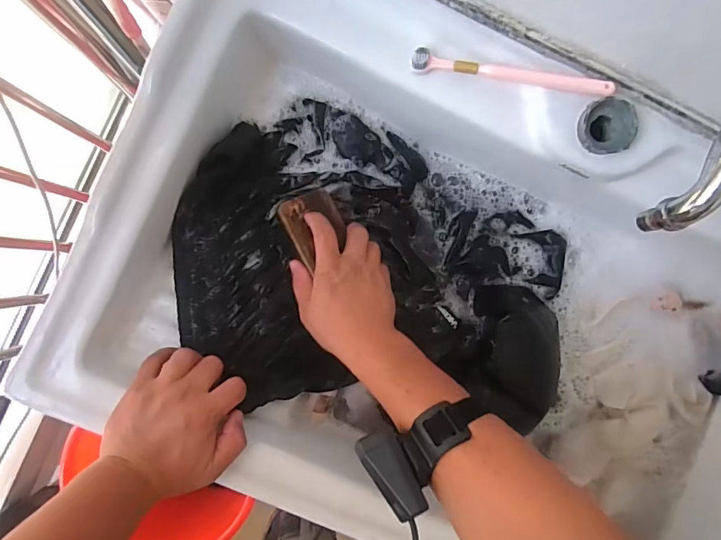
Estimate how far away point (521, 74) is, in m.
0.427
